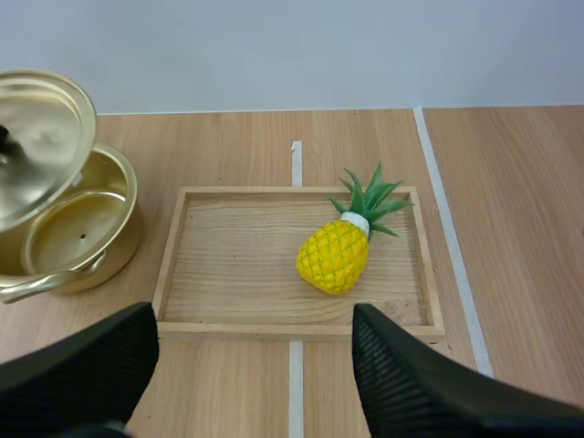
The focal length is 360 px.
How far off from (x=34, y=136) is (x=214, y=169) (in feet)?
0.622

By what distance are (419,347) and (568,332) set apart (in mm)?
329

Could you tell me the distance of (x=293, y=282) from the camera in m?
0.348

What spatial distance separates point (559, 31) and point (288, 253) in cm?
38.6

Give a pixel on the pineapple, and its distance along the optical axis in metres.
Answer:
(337, 256), 0.299 metres

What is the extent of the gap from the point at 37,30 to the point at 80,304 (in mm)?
308

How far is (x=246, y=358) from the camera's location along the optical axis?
31.9 cm

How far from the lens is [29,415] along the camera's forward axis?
6.3cm

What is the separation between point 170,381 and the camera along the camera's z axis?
0.311 metres

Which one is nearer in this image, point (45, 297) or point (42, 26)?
point (45, 297)

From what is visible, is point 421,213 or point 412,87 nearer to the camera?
point 421,213

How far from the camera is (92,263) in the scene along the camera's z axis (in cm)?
31.0

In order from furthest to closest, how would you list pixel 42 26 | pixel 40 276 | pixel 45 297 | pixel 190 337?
1. pixel 42 26
2. pixel 45 297
3. pixel 190 337
4. pixel 40 276

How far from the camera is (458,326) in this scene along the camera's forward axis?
0.326 meters

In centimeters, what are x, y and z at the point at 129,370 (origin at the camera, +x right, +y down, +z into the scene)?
(-4.6, 4.1, 9.8)

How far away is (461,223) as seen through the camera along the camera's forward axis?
0.384 metres

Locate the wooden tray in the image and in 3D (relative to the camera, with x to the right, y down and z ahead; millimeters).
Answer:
(238, 331), at (-49, 97, 311)

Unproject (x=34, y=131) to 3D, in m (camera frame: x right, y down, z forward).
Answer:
(-0.214, -0.074, 0.289)

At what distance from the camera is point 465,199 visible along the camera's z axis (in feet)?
1.312
